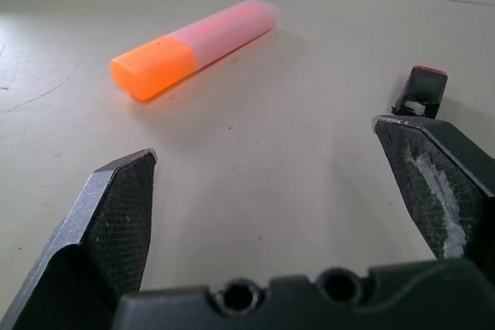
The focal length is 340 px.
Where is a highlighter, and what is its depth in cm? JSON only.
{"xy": [150, 69], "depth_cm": 15.6}
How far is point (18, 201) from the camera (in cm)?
11.6
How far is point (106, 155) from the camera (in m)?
0.134
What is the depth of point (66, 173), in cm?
12.6
